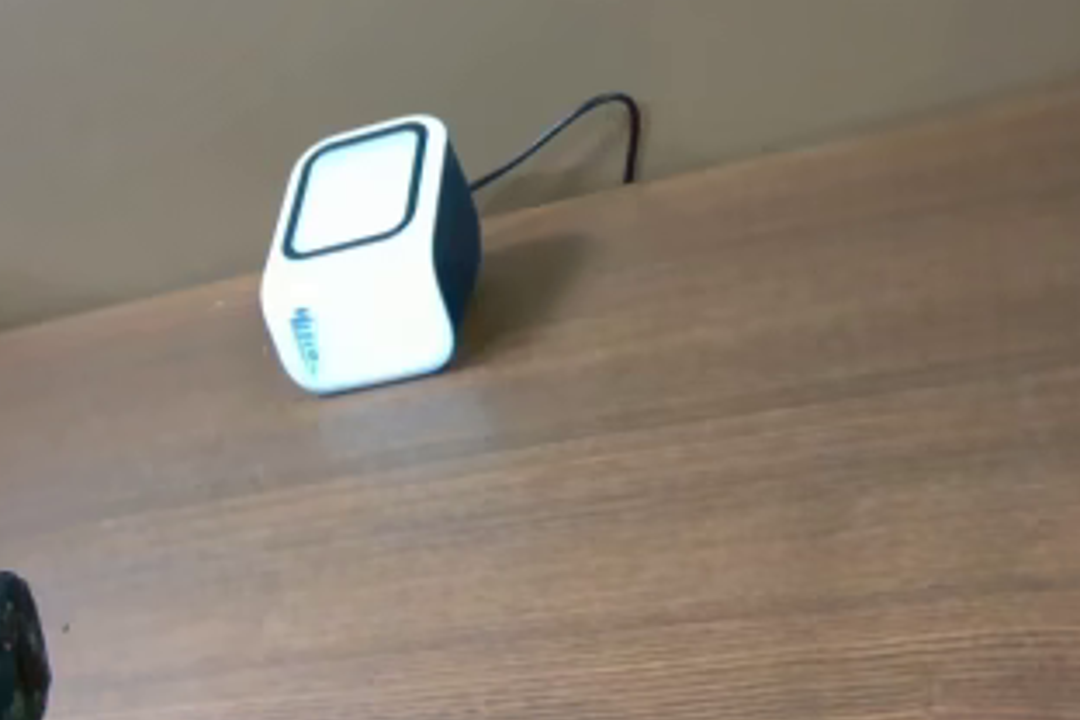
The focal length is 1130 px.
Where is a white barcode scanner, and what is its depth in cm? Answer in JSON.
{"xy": [375, 240], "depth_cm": 52.1}
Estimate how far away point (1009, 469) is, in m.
0.357
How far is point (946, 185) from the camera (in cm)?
53.2
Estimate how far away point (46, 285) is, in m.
0.757
